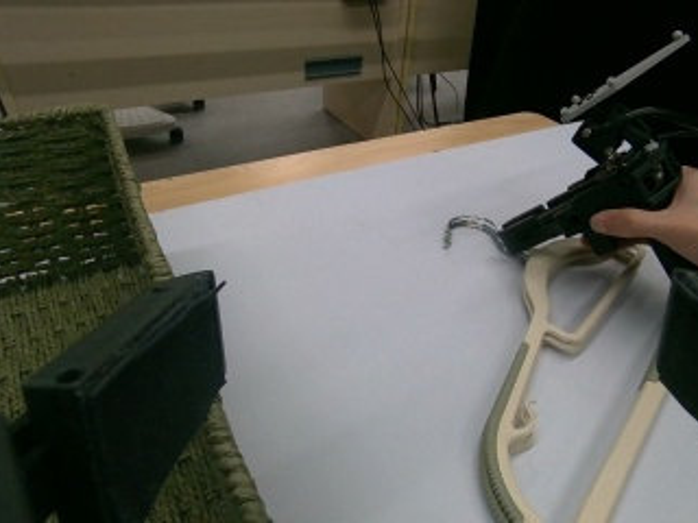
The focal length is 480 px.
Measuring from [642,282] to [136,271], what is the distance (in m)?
0.405

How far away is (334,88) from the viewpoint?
6.735 feet

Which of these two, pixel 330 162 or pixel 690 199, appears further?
pixel 330 162

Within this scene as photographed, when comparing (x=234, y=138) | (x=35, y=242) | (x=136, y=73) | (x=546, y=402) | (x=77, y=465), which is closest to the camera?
(x=77, y=465)

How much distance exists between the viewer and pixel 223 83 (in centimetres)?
142.4

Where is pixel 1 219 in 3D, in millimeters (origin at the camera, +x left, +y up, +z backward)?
(217, 27, -316)

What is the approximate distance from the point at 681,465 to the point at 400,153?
0.444m

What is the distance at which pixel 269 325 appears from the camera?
1.084 feet

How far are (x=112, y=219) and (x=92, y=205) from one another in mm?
15

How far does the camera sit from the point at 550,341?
321 millimetres

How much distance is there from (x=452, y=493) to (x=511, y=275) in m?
0.196

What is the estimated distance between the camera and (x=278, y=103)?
2229 millimetres

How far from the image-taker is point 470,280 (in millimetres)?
375

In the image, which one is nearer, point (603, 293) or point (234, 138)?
point (603, 293)

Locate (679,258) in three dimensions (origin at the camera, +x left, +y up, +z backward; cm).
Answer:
(-23.3, 0.2, -31.2)

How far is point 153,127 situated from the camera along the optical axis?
69.86 inches

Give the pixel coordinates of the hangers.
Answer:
(537, 327)

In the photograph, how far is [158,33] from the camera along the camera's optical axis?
1.274 meters
